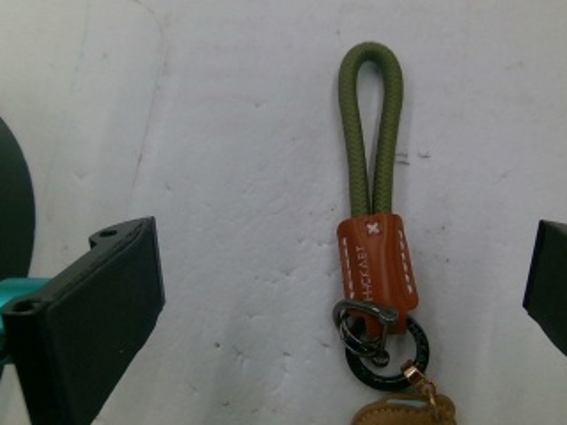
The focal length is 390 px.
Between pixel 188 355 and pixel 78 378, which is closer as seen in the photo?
pixel 78 378

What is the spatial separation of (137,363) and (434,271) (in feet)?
0.37

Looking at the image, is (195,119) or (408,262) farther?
(195,119)

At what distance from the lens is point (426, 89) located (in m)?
0.14

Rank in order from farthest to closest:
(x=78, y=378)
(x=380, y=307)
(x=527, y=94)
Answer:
(x=527, y=94) > (x=380, y=307) > (x=78, y=378)

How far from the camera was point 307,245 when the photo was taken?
0.464ft

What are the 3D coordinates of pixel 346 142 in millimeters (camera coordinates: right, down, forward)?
(23, -26, 140)

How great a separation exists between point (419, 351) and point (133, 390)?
10.2 cm

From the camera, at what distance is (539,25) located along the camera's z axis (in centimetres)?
14.3

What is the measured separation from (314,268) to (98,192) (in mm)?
90

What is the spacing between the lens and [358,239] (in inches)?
4.99

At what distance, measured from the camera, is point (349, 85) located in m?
0.14

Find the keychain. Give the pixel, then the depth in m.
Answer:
(376, 266), 0.123 m

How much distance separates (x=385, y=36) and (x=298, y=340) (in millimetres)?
122

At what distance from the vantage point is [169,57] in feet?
0.53

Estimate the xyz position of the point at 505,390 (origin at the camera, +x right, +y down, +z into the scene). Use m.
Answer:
(0.075, 0.060, 0.125)

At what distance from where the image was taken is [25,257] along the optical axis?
15.2 cm

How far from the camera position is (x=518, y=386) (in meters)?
0.12
